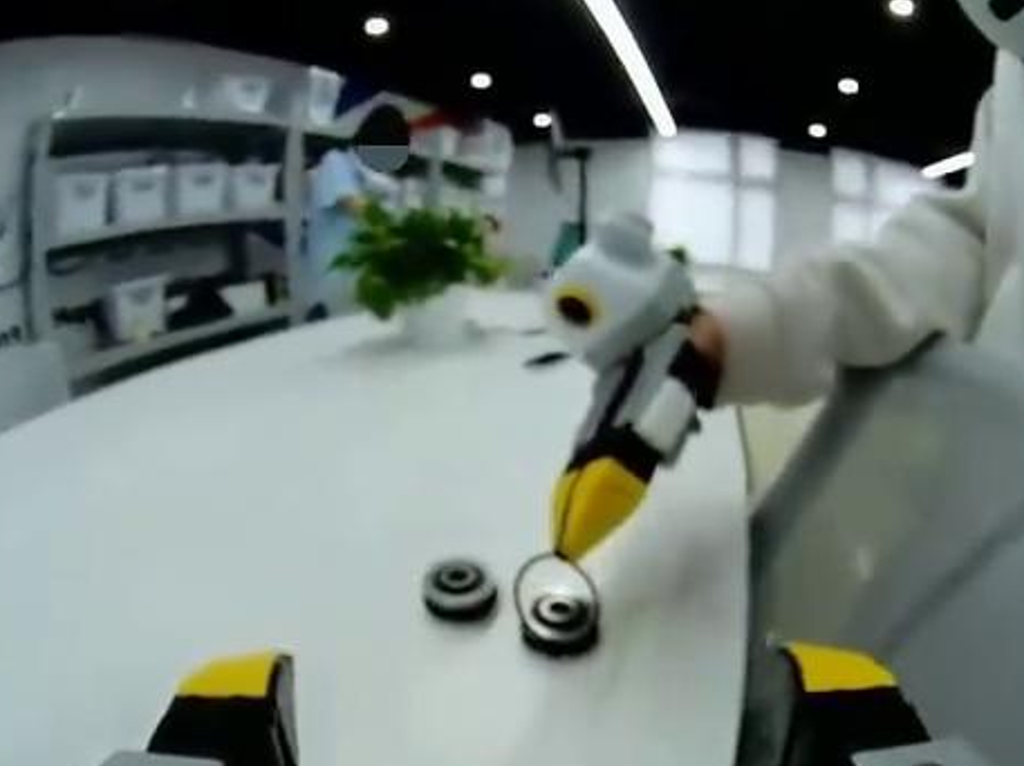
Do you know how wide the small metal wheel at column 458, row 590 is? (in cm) I'd say 4.1cm.
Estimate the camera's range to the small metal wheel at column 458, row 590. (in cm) I'd estimate 25.3cm.
